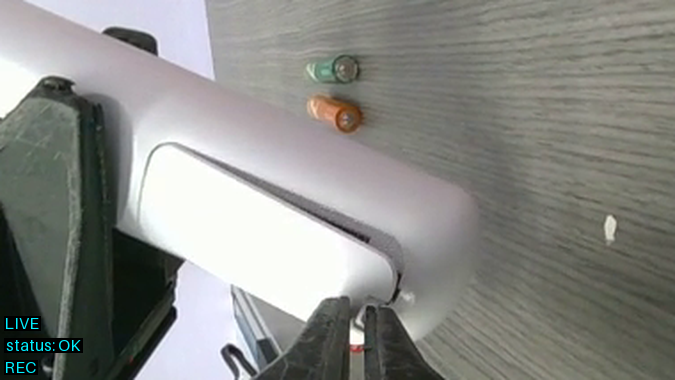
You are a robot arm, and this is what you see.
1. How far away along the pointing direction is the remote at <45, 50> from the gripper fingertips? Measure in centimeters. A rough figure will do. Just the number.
5
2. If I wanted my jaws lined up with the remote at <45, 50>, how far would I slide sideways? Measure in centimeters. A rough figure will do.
left by 7
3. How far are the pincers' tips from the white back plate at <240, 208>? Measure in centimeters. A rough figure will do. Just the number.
3
